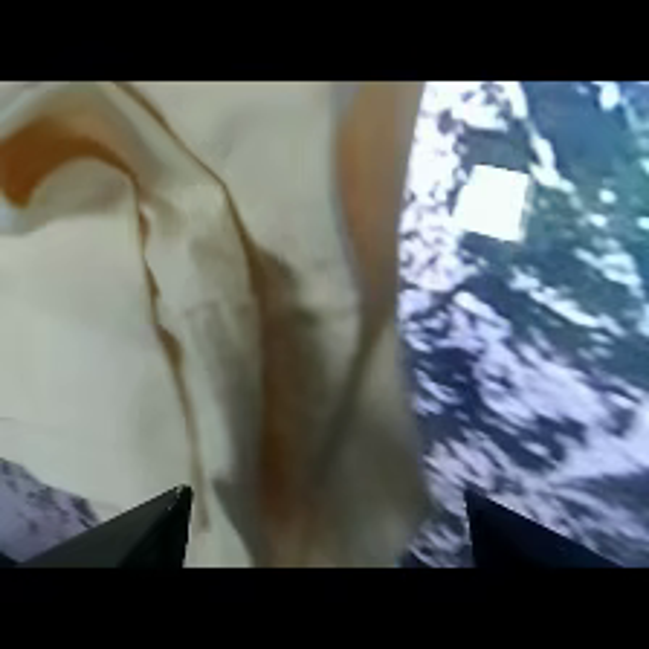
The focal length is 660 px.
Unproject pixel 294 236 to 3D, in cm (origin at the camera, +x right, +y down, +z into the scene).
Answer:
(0.4, -4.3, 22.8)

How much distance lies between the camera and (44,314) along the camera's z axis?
31.7 cm

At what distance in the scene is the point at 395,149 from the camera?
0.198 metres

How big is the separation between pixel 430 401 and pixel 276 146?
0.323ft

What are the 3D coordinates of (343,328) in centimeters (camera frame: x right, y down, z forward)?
(2.1, -1.1, 23.0)

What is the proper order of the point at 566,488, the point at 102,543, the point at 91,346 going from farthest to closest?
the point at 91,346 > the point at 566,488 > the point at 102,543

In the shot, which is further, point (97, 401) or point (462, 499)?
point (97, 401)

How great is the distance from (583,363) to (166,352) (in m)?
0.164

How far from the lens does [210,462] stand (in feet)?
0.944

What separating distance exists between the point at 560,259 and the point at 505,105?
44mm

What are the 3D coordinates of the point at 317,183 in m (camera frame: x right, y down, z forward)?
(0.011, -0.058, 0.216)

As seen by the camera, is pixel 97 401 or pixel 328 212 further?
pixel 97 401

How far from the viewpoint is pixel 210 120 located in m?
0.230

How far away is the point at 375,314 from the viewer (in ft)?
0.725

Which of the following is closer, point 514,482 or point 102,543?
point 102,543

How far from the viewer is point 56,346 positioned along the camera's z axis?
32.0cm

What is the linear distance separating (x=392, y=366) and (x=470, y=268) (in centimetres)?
4.3

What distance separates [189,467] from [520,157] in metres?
0.187

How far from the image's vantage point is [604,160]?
170 millimetres

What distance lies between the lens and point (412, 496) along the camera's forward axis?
0.771 ft

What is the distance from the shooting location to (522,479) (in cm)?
20.9

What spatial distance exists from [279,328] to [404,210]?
6.6 centimetres

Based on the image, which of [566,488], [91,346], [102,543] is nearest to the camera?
[102,543]
